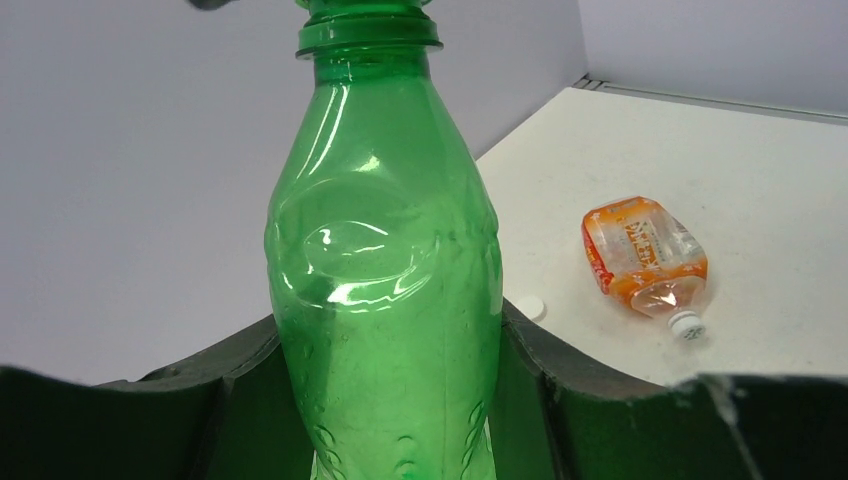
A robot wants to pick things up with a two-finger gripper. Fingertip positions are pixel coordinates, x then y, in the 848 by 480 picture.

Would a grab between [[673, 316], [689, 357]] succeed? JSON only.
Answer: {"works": true}

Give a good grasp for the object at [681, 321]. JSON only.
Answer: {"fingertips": [[678, 309], [699, 362]]}

